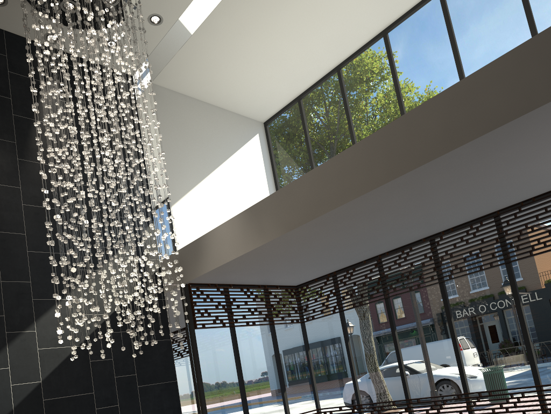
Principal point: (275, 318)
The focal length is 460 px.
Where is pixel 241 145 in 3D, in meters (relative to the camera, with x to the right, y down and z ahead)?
(-0.58, -2.99, 8.04)

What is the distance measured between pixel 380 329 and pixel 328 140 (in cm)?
318

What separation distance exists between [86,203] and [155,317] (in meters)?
1.66

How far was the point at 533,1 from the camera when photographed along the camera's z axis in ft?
17.5

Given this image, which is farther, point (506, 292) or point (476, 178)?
point (506, 292)

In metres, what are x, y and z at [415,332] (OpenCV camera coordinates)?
(1.97, 0.19, 6.54)

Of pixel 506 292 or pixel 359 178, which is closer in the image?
pixel 359 178

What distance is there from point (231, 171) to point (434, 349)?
4.32 m

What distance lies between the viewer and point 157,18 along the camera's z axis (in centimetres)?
588

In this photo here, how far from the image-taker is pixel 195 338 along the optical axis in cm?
645

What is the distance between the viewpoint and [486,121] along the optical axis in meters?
3.52

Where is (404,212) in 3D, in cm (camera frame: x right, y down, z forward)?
(141, -116, 508)

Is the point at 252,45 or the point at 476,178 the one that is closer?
the point at 476,178

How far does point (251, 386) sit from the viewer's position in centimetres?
702

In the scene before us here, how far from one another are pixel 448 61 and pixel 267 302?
4.19 metres

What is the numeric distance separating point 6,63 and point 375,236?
489 cm

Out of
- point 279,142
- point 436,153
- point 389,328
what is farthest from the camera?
point 279,142

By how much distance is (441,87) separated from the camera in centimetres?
616

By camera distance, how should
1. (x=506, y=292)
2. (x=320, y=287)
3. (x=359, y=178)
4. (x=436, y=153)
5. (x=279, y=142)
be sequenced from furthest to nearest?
(x=279, y=142), (x=320, y=287), (x=506, y=292), (x=359, y=178), (x=436, y=153)

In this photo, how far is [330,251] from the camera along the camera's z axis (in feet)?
20.2

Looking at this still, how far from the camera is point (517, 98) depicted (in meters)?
3.36

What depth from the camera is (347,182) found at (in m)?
4.46

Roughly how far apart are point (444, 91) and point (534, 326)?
3.07 meters
